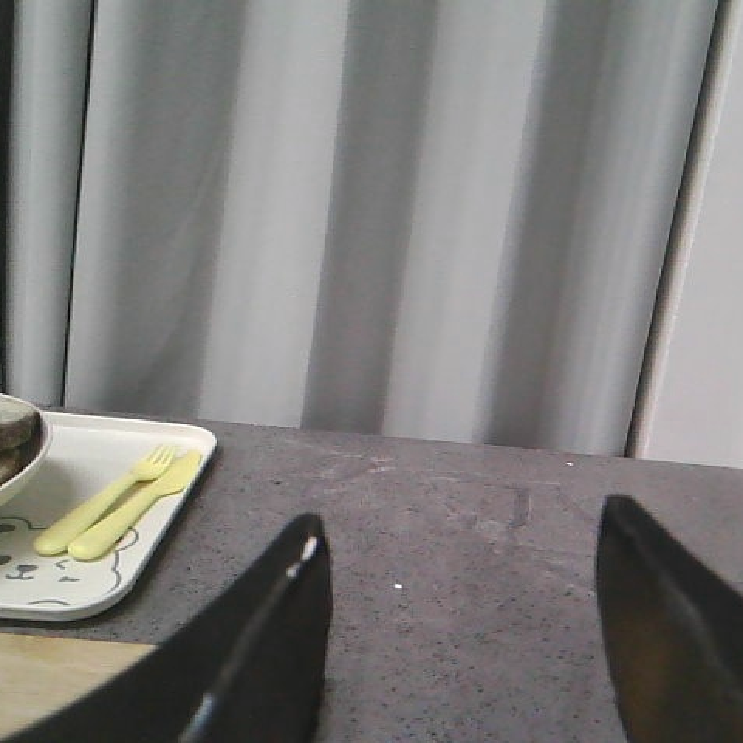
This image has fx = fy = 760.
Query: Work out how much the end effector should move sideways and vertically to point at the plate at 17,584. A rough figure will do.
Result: Aiming the tool tip at the plate at 17,584 without moving forward requires 0.27 m left and 0.22 m down.
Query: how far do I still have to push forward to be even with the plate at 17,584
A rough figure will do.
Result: The gripper's remaining advance to be level with the plate at 17,584 is 0.28 m.
